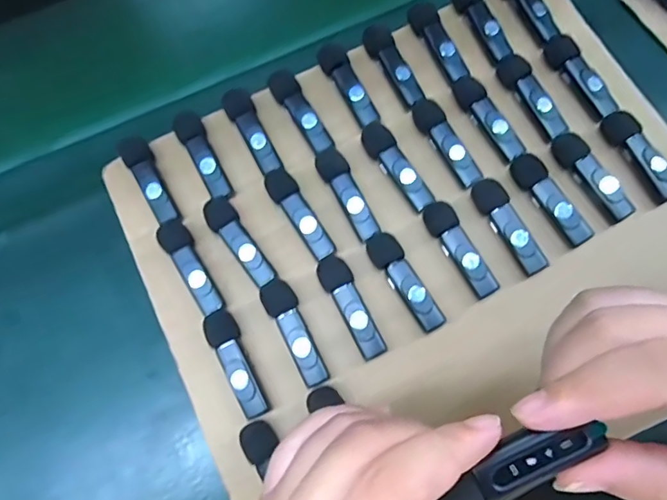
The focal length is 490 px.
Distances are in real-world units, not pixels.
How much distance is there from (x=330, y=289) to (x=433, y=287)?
2.57 inches

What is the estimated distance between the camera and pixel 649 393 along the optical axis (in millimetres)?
141

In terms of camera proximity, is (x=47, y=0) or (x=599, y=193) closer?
(x=599, y=193)

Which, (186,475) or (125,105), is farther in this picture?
(125,105)

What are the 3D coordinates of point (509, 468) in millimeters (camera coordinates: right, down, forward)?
(56, 69, 156)

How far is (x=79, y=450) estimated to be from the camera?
33.0 centimetres

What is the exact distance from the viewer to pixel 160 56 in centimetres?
124.5

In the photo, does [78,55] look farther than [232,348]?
Yes

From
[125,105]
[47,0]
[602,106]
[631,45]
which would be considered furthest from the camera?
[125,105]

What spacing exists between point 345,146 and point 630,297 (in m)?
0.206

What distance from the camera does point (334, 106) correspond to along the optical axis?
342 mm

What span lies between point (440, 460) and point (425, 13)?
29.9 centimetres

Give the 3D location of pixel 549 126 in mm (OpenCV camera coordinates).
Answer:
(139, -79, 318)

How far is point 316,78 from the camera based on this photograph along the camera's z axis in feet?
1.120

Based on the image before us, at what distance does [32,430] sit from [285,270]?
20.9 centimetres

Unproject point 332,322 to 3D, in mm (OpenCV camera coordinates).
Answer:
(-1, 45, 302)

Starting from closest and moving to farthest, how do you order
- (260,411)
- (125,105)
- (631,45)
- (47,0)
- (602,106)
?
(260,411) → (602,106) → (631,45) → (47,0) → (125,105)

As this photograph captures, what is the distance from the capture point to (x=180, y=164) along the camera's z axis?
1.075ft

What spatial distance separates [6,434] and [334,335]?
239 millimetres

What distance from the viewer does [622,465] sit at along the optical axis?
0.155 metres

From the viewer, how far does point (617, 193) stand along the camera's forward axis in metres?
0.297

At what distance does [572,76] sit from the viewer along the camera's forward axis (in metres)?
0.326

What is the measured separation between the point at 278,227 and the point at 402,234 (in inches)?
3.18
